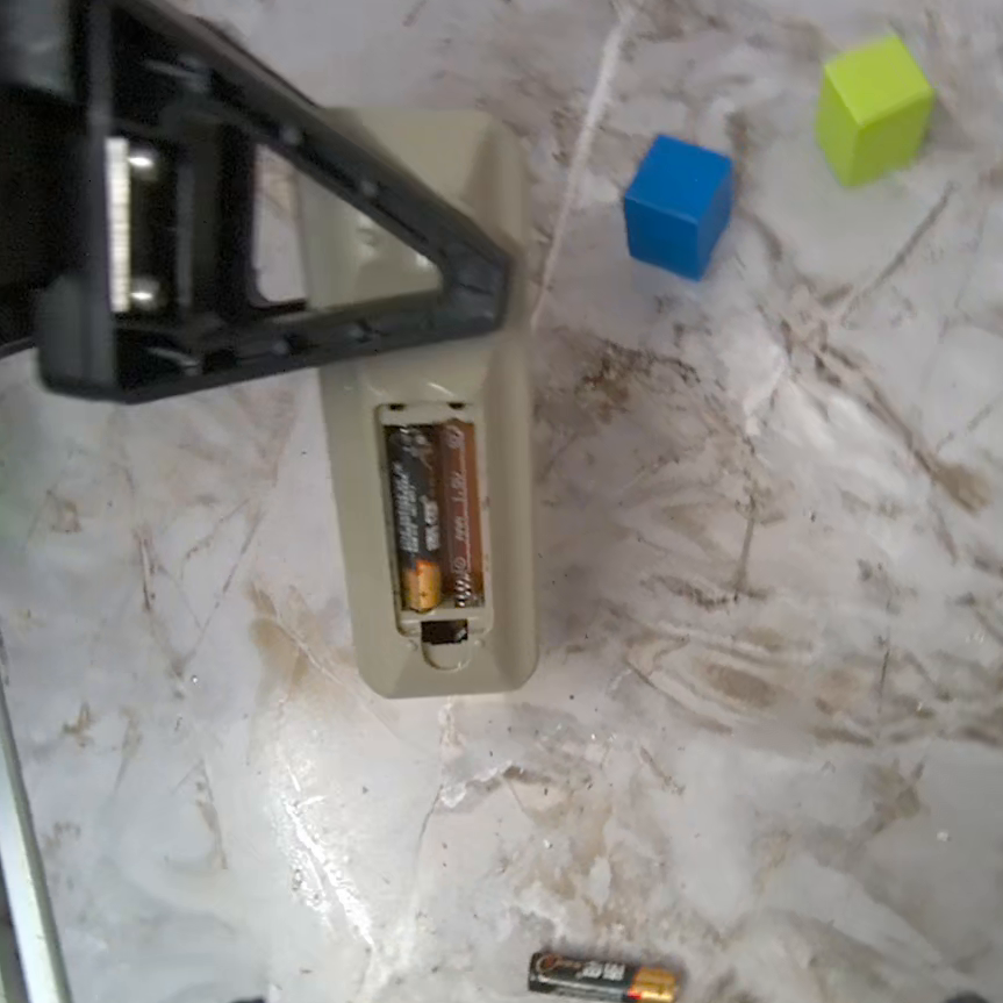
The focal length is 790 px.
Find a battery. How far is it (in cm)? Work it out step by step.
Position in the image: (603, 980)
Edges: (529, 969), (675, 990)
Apparent span = sqrt((675 - 529)**2 + (990 - 969)**2) = 148 px
Physical span ~ 4.4 cm
Distance from the camera = focal length * physical span / apparent span = 790 * 4.4 / 148 = 23.5 cm
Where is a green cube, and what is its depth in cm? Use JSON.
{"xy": [874, 108], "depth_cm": 27.7}
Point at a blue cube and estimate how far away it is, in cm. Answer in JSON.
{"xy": [680, 190], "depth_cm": 27.7}
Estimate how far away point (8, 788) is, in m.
0.274
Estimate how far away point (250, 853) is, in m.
0.258
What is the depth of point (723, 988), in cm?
23.0
